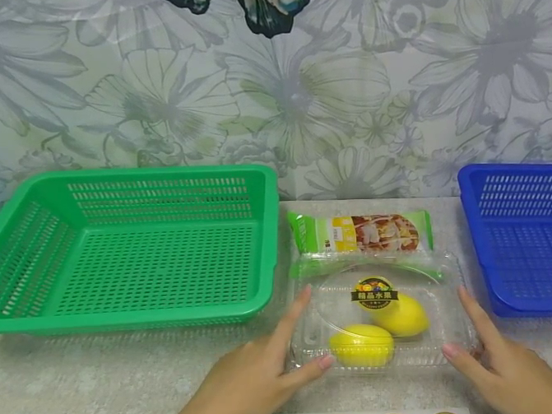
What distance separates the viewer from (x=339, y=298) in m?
0.54

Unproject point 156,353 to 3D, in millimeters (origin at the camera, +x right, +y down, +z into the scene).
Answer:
(-145, 203, 513)

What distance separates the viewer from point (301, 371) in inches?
14.90

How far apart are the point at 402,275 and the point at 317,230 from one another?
14.5 centimetres

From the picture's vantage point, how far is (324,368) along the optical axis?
38.2cm

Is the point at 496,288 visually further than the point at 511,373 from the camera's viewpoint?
Yes

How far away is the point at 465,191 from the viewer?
1.686 ft

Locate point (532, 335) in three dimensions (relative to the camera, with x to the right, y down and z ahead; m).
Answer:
(0.330, 0.186, 0.454)

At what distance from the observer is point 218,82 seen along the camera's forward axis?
0.54 m

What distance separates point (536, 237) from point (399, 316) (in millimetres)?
295

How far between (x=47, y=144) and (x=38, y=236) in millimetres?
145

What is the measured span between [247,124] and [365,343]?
0.37 m

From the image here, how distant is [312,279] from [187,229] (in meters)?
0.22

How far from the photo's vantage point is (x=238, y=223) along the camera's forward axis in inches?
25.36

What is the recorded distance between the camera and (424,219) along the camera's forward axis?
1.933 ft

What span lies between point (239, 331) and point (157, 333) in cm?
10.5

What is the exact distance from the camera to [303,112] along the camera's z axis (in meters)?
0.55

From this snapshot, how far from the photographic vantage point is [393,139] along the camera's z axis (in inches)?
22.12

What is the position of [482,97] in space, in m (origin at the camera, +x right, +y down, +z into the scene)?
(0.269, -0.161, 0.491)
